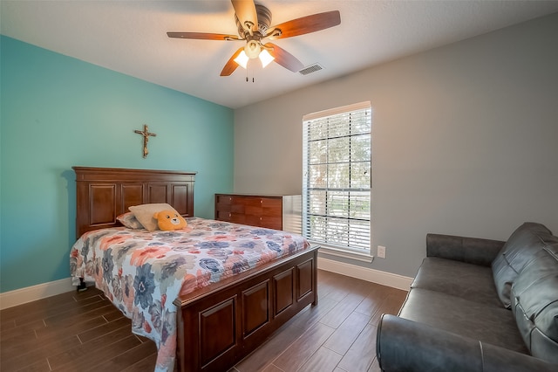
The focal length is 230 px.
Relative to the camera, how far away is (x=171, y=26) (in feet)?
7.25

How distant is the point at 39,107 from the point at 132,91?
1.02 meters

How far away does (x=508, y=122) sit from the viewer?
87.2 inches

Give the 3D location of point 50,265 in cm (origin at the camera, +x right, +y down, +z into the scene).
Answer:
(-258, 89, 264)

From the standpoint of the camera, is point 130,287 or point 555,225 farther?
point 555,225

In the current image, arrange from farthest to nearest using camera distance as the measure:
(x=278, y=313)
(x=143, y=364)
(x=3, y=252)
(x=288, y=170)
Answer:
(x=288, y=170) → (x=3, y=252) → (x=278, y=313) → (x=143, y=364)

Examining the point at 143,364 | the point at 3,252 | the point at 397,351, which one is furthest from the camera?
the point at 3,252

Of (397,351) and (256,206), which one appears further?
(256,206)

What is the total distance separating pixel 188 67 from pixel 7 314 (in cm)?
318

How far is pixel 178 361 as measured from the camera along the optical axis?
1355 mm

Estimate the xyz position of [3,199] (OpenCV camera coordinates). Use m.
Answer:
(-2.77, 0.14, 2.36)

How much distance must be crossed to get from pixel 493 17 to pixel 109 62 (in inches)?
160

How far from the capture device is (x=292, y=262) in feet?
6.93

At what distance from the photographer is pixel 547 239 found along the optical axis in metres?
1.46

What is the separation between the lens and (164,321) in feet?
4.45

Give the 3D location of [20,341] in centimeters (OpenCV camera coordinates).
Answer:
(-205, 123, 186)

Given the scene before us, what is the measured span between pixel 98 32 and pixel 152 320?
2667 mm

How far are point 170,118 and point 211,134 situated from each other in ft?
2.58

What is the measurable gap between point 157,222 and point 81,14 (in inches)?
81.4

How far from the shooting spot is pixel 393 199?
2.87m

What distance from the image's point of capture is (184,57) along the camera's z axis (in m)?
2.74

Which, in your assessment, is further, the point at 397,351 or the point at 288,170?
the point at 288,170

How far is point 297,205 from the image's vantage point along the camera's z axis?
12.0 ft
